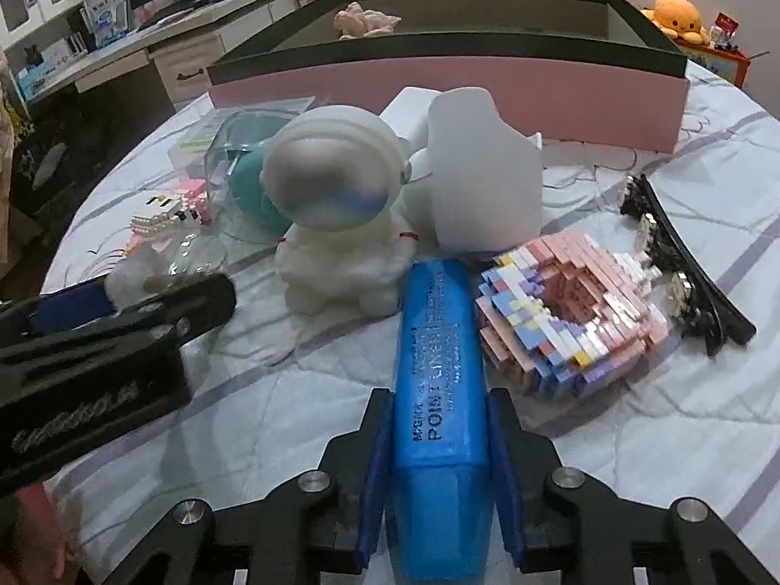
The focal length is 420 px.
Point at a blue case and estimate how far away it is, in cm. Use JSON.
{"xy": [442, 508], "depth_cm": 8.8}
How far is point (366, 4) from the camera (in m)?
0.353
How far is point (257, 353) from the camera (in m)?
0.138
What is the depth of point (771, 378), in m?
0.111
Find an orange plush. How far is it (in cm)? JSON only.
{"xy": [676, 15], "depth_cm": 79.6}
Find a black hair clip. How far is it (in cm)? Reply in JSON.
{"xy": [707, 312], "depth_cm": 12.1}
